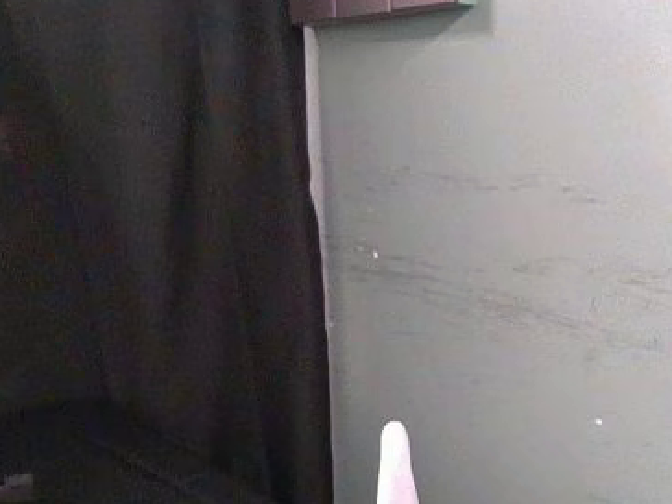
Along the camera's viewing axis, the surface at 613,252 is seventy-three centimetres out.
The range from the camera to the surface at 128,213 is ninety-five centimetres.
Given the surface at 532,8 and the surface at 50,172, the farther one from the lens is the surface at 50,172.
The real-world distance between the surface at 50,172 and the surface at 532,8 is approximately fifty-nine centimetres.
